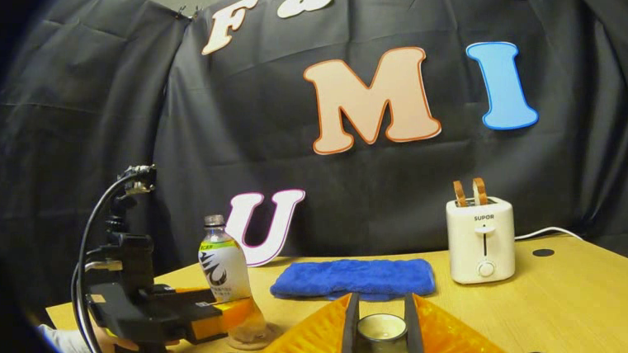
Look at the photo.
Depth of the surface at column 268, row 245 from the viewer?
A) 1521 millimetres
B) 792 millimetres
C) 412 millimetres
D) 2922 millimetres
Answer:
B
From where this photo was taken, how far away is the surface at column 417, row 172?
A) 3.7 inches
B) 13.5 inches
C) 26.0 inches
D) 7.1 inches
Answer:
C
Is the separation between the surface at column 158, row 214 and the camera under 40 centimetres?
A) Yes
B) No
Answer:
B
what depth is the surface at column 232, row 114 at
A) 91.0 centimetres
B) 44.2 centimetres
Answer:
A
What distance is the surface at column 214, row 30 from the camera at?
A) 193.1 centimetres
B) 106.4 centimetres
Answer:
B
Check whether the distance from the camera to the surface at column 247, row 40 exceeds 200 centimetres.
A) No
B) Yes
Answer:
A
